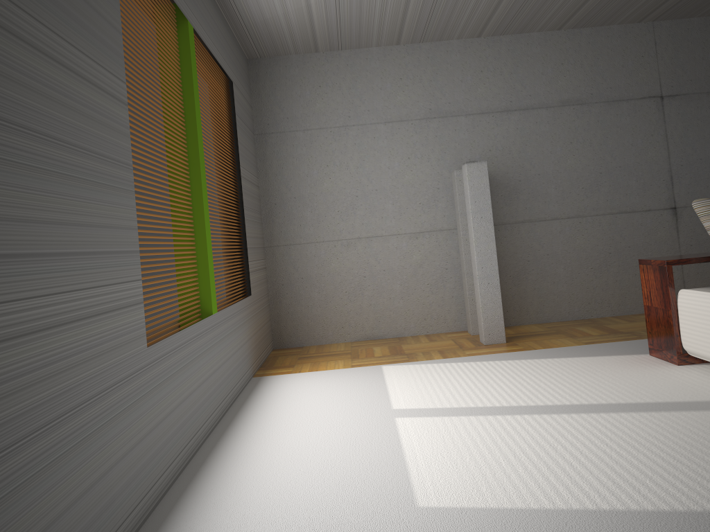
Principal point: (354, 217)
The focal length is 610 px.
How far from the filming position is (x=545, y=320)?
21.5 ft

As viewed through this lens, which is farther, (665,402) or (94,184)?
(665,402)

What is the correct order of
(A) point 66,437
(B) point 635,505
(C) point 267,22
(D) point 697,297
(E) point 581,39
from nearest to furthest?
(A) point 66,437, (B) point 635,505, (D) point 697,297, (C) point 267,22, (E) point 581,39

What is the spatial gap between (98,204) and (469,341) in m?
4.29

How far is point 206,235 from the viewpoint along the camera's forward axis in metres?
3.98

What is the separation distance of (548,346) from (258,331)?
2.58 metres

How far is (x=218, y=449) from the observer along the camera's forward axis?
10.8 feet

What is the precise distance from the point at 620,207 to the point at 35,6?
20.0 ft

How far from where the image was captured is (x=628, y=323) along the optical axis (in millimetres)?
6035

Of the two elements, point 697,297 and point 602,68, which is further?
point 602,68

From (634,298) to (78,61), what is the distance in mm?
6069

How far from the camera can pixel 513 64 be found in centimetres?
667

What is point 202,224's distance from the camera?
3.96 metres

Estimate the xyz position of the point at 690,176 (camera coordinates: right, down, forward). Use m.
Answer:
(3.62, -0.43, 6.62)

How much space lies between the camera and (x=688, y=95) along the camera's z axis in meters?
6.66

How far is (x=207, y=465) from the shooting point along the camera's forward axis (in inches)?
120

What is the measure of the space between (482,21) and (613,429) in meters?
4.38

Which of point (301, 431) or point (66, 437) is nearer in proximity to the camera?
point (66, 437)

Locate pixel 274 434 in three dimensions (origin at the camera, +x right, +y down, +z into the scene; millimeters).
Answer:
(-457, 1231, 3464)

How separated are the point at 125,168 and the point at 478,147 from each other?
466 centimetres

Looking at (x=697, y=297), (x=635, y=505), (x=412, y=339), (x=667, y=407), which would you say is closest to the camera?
(x=635, y=505)

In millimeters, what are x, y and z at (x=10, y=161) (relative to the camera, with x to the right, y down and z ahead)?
(-962, -154, 1710)

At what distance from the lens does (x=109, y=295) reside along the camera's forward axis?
7.57 feet
